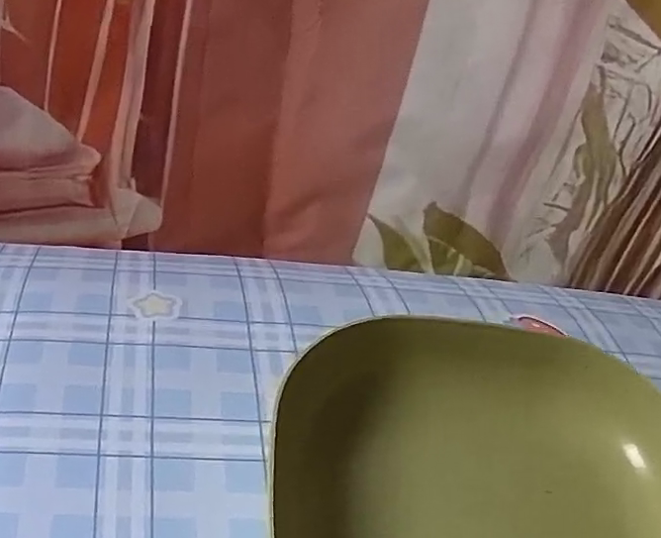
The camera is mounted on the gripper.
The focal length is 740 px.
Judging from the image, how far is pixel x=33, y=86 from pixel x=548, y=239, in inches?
11.3 inches
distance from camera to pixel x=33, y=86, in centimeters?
32.7 centimeters
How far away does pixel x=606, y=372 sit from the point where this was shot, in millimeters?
225 millimeters
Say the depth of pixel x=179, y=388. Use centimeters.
23.0 centimeters
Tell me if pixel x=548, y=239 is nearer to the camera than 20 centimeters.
No
